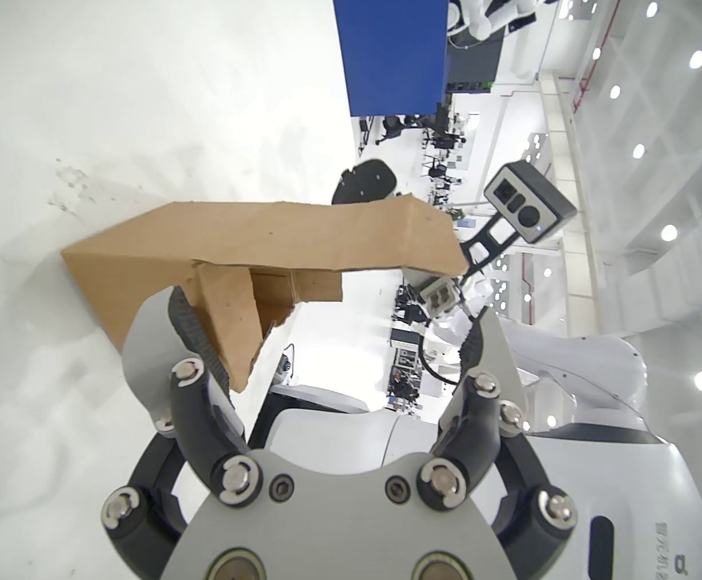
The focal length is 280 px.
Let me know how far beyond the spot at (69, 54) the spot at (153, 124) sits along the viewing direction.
4.8 cm
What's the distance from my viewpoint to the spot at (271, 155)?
27.7 cm
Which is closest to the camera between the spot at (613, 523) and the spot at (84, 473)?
the spot at (84, 473)
